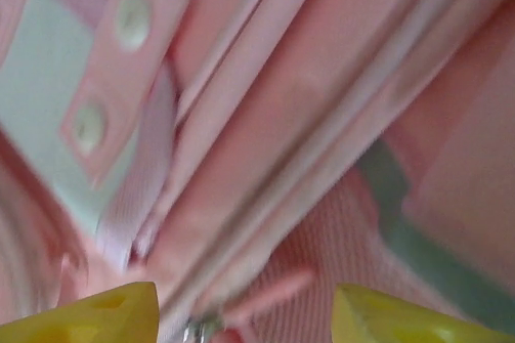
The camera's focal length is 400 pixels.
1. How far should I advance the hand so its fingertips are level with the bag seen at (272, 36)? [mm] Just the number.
21
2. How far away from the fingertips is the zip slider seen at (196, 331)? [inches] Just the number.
1.6
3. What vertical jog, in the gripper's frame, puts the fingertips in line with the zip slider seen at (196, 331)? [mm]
down: 32
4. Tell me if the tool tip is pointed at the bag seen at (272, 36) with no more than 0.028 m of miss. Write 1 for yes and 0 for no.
0
